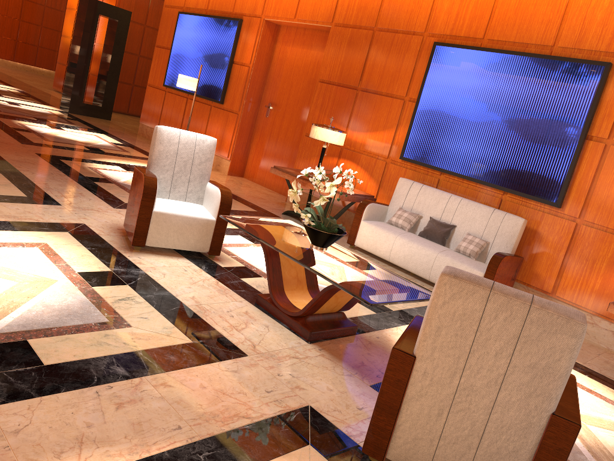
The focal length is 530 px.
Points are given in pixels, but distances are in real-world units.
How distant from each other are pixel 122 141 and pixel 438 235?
6.34m

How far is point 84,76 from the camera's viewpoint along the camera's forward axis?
1168 centimetres

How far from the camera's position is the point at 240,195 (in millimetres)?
7590

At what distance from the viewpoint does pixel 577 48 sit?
531 centimetres

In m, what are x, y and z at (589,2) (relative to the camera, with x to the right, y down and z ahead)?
(2.79, -2.04, 5.25)

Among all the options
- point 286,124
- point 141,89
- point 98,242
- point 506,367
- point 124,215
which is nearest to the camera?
point 506,367

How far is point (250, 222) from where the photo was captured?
4.00 m

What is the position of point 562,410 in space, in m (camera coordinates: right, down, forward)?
(0.97, 0.76, 2.01)

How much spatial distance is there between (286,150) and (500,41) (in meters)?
3.79

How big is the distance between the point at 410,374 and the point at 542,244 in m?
3.83

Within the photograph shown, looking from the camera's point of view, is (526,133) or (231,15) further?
(231,15)

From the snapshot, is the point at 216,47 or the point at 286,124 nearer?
the point at 286,124

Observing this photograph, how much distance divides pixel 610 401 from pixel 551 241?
1.94 m

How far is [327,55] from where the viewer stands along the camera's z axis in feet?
25.0

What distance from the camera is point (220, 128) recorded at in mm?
9243

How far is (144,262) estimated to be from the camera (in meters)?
4.00

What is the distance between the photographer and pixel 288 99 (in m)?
8.66

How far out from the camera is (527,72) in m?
5.58

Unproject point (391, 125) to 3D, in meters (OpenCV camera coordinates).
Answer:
(1.08, -1.07, 6.79)

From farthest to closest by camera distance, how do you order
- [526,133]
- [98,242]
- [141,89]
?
[141,89] > [526,133] > [98,242]

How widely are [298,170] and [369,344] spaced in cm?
385

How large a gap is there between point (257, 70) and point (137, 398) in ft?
23.7

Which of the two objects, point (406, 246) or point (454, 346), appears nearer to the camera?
point (454, 346)
